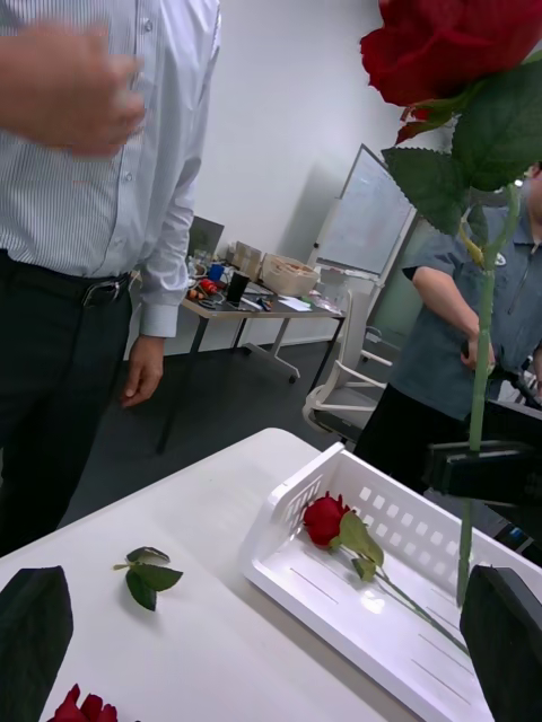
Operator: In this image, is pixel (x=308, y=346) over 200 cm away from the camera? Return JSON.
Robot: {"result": true}
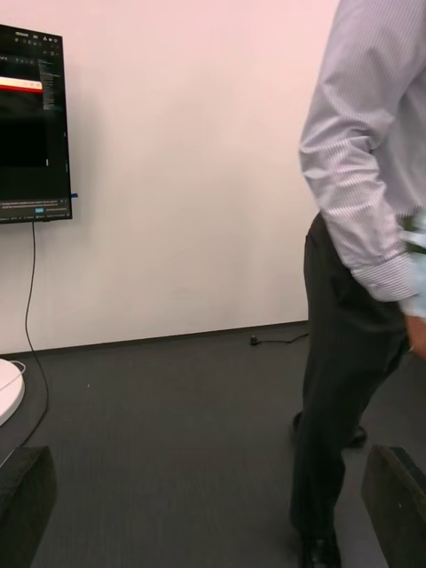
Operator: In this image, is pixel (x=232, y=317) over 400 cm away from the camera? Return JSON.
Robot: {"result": false}
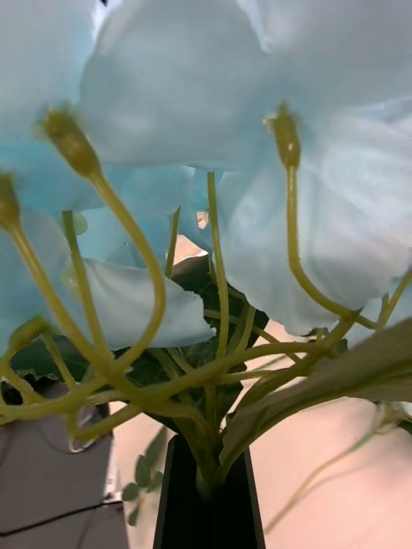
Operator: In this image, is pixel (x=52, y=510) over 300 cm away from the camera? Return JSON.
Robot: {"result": false}
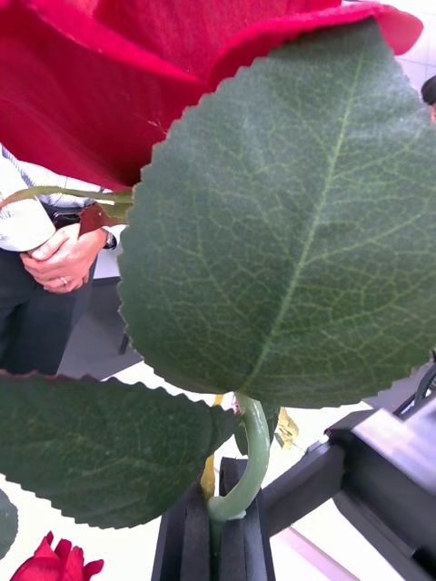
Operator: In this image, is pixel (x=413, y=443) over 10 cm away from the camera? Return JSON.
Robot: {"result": true}
